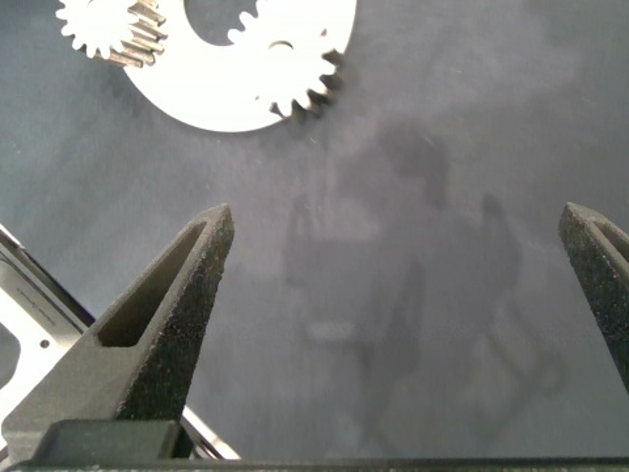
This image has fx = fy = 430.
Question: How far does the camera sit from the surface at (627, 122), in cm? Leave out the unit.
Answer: 20.1

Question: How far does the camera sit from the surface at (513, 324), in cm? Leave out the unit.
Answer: 23.4

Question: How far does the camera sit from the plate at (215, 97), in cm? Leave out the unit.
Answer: 23.9

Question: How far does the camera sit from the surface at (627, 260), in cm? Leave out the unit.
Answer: 9.6

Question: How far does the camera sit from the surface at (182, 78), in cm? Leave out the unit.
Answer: 24.1

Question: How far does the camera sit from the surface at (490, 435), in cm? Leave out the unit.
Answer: 24.9

